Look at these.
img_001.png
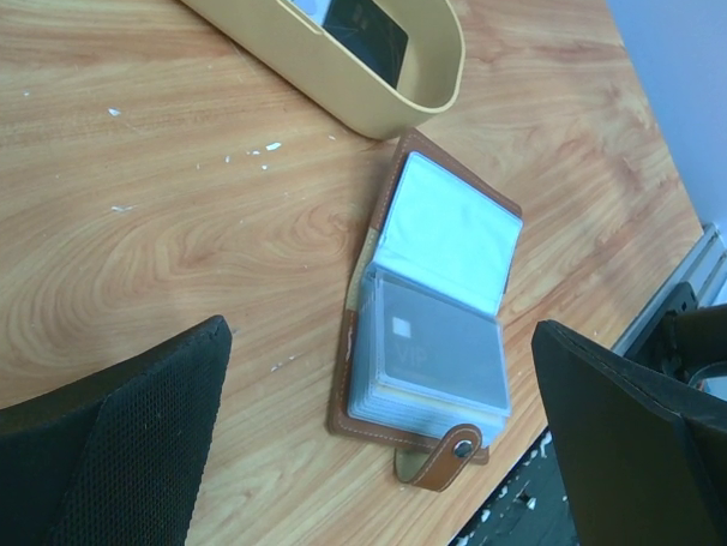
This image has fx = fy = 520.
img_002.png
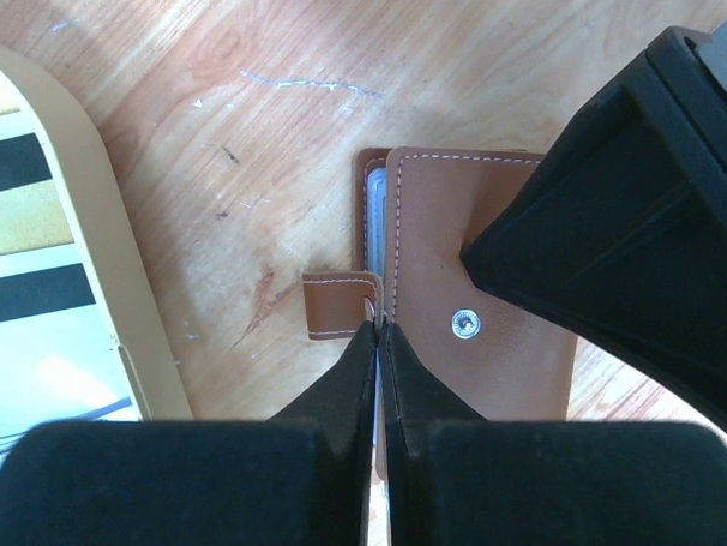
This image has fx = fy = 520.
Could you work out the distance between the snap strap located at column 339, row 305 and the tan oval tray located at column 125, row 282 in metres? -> 0.059 m
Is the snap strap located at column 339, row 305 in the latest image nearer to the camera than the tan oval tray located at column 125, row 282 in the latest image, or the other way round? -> The tan oval tray.
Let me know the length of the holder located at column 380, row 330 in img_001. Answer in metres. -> Around 0.163 m long.
